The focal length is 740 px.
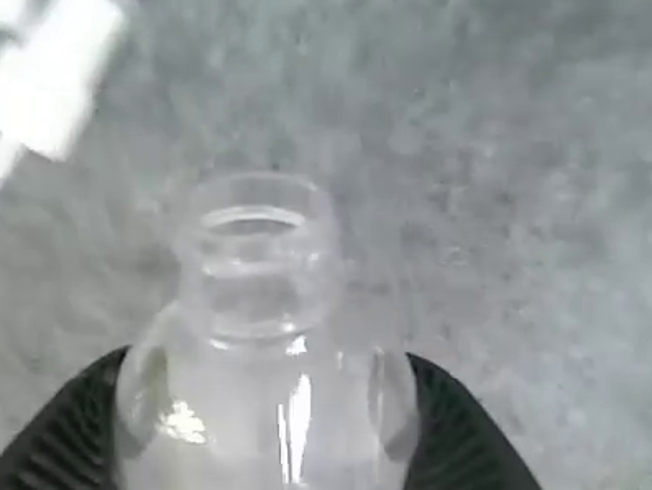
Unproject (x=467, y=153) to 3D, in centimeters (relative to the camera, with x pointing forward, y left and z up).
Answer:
(20.0, -3.8, 2.5)

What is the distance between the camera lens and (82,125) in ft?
0.64

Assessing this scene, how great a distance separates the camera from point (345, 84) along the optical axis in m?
0.19

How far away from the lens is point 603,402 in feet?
0.76

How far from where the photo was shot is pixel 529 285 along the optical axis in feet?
0.71

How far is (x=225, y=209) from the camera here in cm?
19.7

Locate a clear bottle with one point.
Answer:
(253,273)

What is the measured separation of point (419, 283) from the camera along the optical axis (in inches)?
8.46

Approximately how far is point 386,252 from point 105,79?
0.292 ft

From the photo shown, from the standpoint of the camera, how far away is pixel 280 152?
19.8 centimetres

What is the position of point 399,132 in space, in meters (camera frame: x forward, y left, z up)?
(0.197, -0.020, 0.030)

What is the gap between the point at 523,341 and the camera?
22.4 centimetres

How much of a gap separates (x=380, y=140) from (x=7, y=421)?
14.3cm

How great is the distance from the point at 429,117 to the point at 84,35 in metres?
0.09

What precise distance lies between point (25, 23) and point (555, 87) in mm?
132
